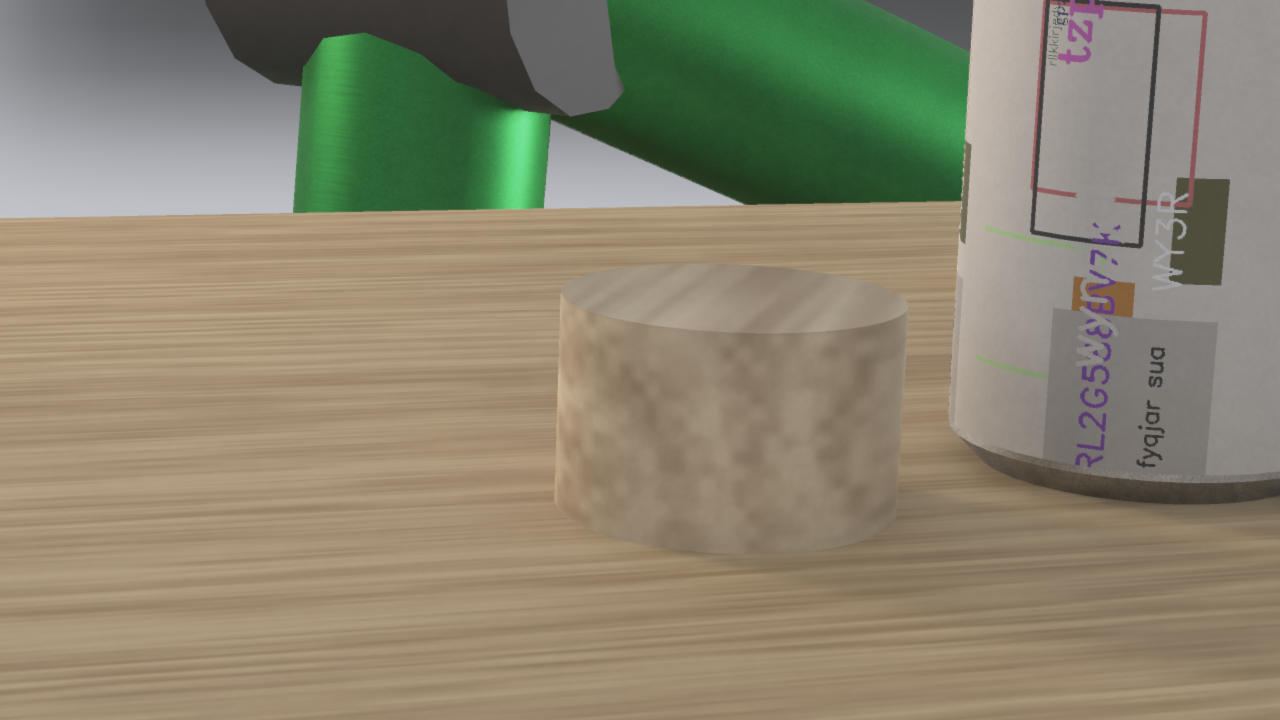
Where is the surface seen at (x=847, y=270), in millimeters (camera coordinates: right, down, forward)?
(39, -17, 502)

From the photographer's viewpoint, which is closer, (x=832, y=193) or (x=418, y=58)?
(x=418, y=58)

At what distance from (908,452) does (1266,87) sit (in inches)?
2.83

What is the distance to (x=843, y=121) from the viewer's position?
70.0 cm

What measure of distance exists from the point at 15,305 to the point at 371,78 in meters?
0.22

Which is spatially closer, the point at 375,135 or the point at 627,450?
the point at 627,450

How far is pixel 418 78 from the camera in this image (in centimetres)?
65.0

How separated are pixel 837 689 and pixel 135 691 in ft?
0.23

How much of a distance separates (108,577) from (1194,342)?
138 millimetres

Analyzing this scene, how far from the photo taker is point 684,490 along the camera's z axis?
0.32m

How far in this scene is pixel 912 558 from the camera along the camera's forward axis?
321mm

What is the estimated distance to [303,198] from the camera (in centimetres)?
67.2

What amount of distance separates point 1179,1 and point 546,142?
356 millimetres

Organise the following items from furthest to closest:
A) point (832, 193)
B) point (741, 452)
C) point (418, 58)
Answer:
point (832, 193) > point (418, 58) > point (741, 452)

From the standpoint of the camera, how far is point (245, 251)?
49.9 cm

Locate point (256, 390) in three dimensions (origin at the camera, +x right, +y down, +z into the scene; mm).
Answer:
(-56, 4, 393)

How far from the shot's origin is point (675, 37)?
2.214 ft

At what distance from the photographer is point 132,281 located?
46.8 centimetres

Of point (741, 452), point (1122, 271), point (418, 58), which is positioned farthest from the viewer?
point (418, 58)

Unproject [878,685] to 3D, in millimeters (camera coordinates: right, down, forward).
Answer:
(25, 33, 277)

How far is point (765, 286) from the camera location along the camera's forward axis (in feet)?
1.12

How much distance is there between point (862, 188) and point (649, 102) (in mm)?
66
